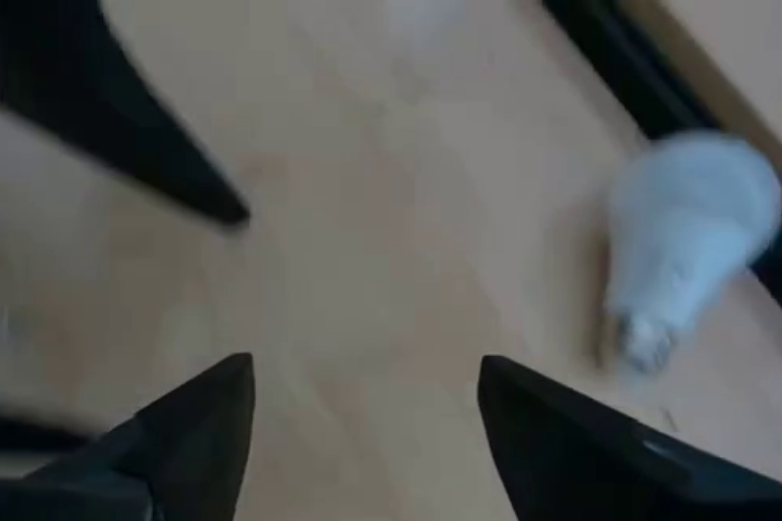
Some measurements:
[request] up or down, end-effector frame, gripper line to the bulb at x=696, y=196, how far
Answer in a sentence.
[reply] Shift 0.8 inches up to line up.
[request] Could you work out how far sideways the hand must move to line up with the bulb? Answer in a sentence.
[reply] My estimate is 5.4 inches right.
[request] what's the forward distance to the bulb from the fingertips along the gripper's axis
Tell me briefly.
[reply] 4.1 inches along the approach axis.
